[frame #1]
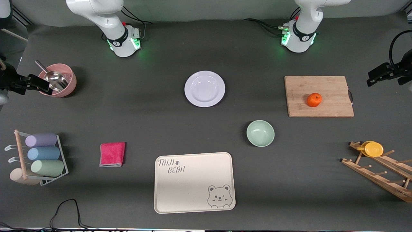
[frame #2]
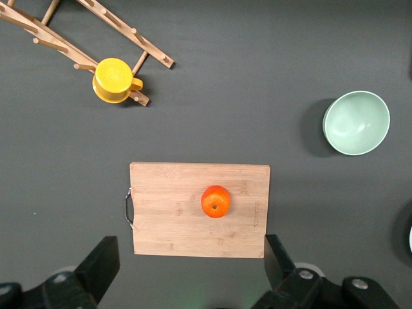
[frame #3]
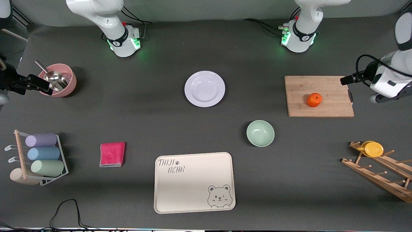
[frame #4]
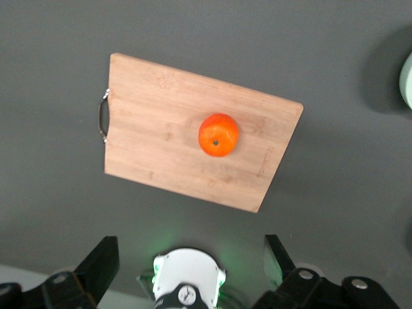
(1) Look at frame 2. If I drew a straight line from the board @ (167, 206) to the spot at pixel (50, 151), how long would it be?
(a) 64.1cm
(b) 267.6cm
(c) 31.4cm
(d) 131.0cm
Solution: (c)
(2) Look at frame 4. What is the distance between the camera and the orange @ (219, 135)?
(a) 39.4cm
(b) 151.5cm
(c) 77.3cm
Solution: (a)
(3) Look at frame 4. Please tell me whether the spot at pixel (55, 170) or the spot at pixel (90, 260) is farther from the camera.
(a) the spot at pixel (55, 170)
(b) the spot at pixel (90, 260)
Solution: (a)
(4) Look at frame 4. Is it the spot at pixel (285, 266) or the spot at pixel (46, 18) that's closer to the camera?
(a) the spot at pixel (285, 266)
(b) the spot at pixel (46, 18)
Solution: (a)
